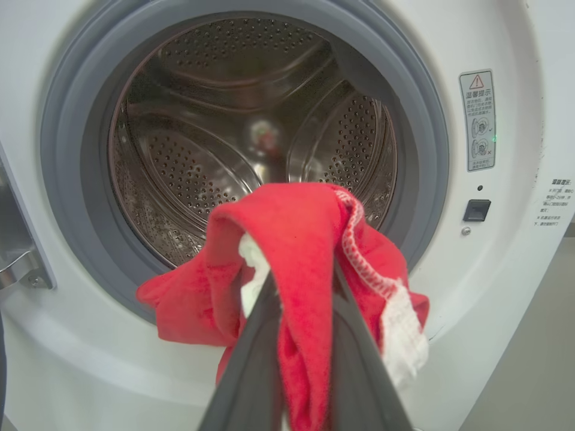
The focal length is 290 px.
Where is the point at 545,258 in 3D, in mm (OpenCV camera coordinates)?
(259, 43, 269)

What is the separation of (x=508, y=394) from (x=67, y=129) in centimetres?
83.3

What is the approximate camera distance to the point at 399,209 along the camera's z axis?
0.280 metres

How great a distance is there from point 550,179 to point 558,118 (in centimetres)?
5.2

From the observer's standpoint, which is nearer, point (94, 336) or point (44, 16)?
point (44, 16)

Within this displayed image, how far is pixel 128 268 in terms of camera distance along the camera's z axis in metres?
0.279

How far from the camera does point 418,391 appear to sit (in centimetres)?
34.9

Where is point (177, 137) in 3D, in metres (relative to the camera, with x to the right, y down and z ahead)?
(-0.207, -0.147, 0.571)

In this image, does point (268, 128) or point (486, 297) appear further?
point (268, 128)

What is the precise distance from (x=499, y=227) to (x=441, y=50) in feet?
0.559

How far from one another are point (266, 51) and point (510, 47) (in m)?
0.384

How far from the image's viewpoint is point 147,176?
0.592 meters

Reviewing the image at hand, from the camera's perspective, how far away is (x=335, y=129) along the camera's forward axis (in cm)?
56.5

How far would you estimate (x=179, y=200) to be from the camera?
626 millimetres

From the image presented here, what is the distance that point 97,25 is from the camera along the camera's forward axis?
18.8 cm

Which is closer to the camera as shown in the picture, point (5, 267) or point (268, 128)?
point (5, 267)

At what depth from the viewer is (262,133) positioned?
0.569 metres
